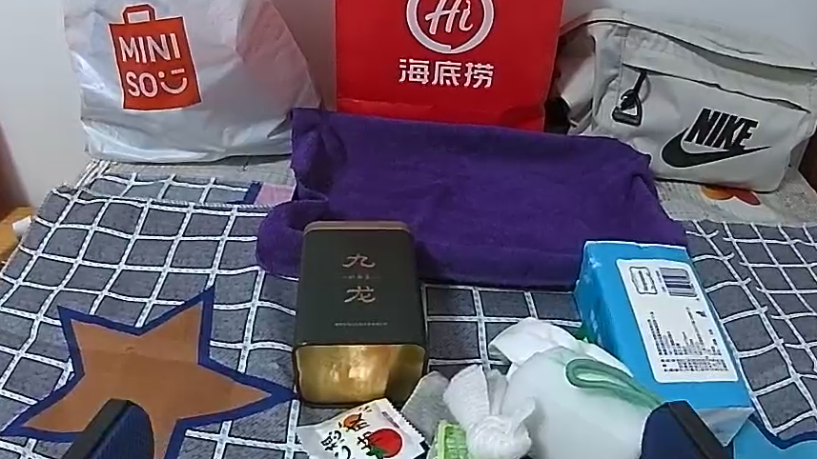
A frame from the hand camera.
Which would take fewer copies to span the length of a table: the dark tea tin at pixel 360,305 or the white Miniso bag at pixel 165,26?
the white Miniso bag
If this picture were rotated 180 degrees, would the small snack sachet at pixel 360,449 end up to the right or left of the brown star?
left
In normalised coordinates running from -1 at the left edge to +1 at the right edge, is the brown star's horizontal coordinate positive or negative?
negative
On which side should I place a label so it sits over the grey Nike bag at pixel 691,101, right or left?
right
A vertical line starts at the photo's centre and slides sideways. To cross the blue tissue box at pixel 662,320 before reaching a side edge, which way should it slide, right or left?
right
